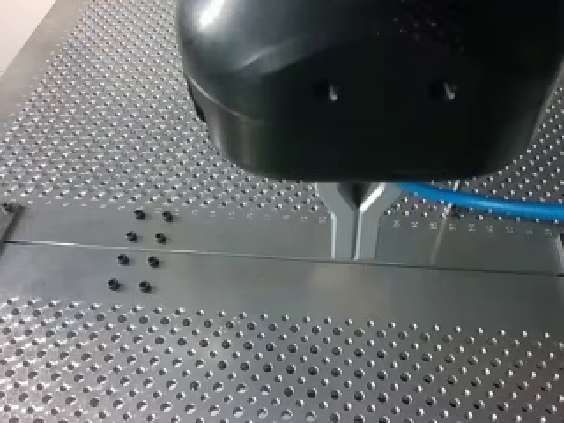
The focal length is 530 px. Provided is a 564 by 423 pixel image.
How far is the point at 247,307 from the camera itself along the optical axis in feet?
1.67

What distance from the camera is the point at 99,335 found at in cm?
49.4

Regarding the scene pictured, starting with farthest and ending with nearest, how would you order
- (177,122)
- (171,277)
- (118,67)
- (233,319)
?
(118,67)
(177,122)
(171,277)
(233,319)

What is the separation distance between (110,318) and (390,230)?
0.958 feet

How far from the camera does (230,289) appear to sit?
1.711 ft

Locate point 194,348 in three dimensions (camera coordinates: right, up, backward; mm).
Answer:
(-78, -122, -482)

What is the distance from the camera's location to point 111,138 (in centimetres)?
67.5

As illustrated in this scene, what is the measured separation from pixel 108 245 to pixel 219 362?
0.18 metres

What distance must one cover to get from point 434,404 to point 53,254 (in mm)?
395

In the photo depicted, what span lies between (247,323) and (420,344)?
0.16 meters

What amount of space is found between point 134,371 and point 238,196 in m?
0.22

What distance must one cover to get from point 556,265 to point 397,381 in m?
0.21

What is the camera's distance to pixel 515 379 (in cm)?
45.0

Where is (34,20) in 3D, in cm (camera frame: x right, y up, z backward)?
(-38.4, 29.7, -86.9)

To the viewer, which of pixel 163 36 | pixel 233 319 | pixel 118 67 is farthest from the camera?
pixel 163 36

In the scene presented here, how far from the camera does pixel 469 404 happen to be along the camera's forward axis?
1.434ft

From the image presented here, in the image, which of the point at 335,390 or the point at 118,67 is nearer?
the point at 335,390

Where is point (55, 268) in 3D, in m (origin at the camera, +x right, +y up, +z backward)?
(-0.224, -0.057, -0.546)

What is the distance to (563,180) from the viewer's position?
60.4 centimetres

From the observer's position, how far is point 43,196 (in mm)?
612

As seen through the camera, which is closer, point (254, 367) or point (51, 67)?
point (254, 367)

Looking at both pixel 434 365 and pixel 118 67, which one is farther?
pixel 118 67

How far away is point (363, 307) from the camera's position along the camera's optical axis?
19.82 inches
